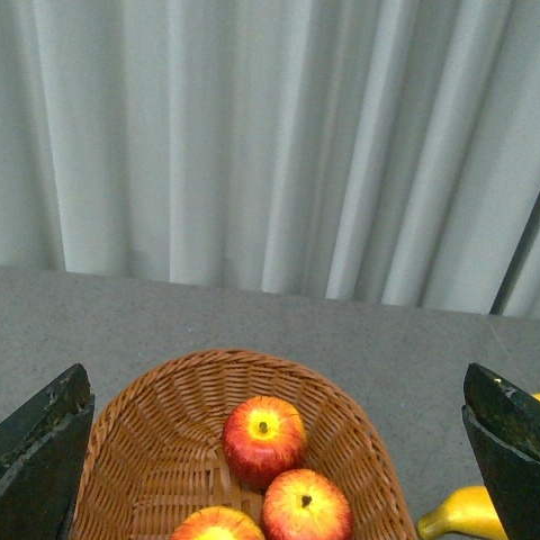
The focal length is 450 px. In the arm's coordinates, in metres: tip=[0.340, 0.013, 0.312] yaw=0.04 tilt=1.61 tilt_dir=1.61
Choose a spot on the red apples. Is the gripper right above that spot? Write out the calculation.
Red apples: pixel (264, 437)
Spot straight below the gripper: below the picture
Offset right in the picture: about 0.035 m
Offset up in the picture: about 0.174 m
Picture right, in the arm's axes = (cos(yaw), sin(yaw)) = (cos(0.04), sin(0.04)) = (0.999, 0.040)
Picture up, in the arm's axes = (-sin(yaw), cos(yaw)) = (-0.040, 0.999)
Move = offset right * picture right + offset up * picture up = 0.035 * (0.999, 0.040) + 0.174 * (-0.040, 0.999) = (0.028, 0.175) m
New position = tip + move = (0.340, 0.013) + (0.028, 0.175) = (0.368, 0.188) m
Distance to move = sqrt(0.028^2 + 0.175^2) = 0.177 m
Lined up (within 0.02 m)? 0.177 >= 0.02, so no
